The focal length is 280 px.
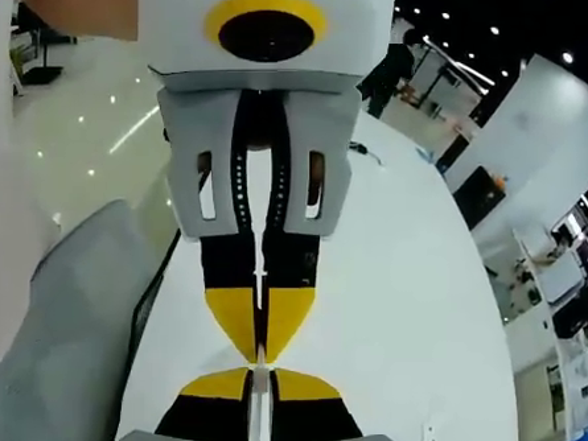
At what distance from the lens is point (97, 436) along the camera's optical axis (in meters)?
0.200

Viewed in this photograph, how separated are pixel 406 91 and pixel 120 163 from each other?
21.483 feet

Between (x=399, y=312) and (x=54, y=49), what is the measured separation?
16.841 ft

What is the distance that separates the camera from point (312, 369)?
1.385 feet

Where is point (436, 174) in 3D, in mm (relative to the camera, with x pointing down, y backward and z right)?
(-280, -1512, 865)

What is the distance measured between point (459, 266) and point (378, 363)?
25.17 inches

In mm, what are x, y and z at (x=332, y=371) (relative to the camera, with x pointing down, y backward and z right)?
(262, -435, 74)

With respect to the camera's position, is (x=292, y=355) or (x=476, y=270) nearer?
(x=292, y=355)

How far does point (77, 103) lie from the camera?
78.28 inches

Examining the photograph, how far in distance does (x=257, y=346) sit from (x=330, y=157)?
0.094 m

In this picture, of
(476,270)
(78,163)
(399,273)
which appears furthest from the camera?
(78,163)

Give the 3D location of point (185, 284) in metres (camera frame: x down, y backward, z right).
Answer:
(0.104, -0.420, -0.175)

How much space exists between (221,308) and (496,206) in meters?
3.025

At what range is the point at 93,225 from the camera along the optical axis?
0.271 metres

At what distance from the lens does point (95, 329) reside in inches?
10.45

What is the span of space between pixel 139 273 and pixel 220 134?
1.098 ft

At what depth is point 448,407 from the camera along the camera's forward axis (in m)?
0.485

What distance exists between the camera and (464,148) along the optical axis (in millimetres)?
2913

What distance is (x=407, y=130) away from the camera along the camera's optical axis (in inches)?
194.62

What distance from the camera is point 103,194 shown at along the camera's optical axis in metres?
1.575

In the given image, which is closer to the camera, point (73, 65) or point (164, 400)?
point (164, 400)

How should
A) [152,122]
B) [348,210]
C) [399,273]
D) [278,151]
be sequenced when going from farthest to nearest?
[152,122], [348,210], [399,273], [278,151]

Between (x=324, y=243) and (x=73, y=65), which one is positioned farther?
(x=73, y=65)
